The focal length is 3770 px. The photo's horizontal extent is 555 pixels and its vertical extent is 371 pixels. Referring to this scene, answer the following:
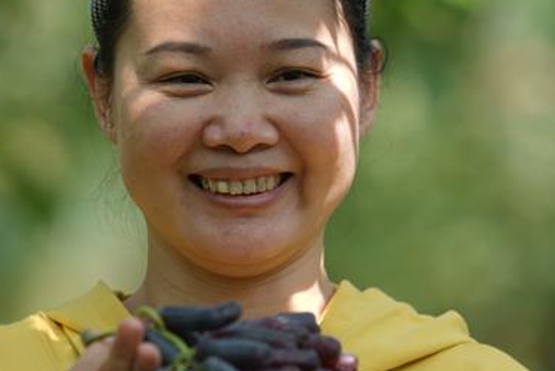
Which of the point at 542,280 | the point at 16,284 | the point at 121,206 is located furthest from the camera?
the point at 542,280

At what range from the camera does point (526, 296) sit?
27319mm

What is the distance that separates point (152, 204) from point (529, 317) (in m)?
22.5

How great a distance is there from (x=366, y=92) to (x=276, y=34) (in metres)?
0.79

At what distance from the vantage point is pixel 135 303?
5672 millimetres

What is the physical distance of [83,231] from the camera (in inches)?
803

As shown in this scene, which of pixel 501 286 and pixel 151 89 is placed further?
pixel 501 286

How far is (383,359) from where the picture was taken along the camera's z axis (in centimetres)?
531

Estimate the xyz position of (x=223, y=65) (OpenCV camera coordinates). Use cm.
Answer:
(-7, -16, 519)

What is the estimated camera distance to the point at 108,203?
623 centimetres

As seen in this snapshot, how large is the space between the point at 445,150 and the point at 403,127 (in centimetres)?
256

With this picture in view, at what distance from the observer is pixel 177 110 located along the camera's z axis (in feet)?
17.1

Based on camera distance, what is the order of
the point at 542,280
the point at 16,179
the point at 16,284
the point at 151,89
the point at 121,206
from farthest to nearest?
the point at 542,280 → the point at 16,284 → the point at 16,179 → the point at 121,206 → the point at 151,89

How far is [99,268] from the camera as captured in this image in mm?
23225

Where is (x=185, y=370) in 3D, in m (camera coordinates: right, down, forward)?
(-0.10, 0.21, 4.24)

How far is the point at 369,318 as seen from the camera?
551 centimetres

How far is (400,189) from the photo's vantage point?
2556 centimetres

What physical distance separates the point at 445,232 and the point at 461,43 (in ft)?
30.3

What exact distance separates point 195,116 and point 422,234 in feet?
68.3

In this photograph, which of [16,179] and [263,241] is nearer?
[263,241]

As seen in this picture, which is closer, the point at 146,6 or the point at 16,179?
the point at 146,6

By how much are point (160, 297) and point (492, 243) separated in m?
21.9

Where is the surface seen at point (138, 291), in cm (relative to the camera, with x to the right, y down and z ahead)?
(-21, 16, 572)
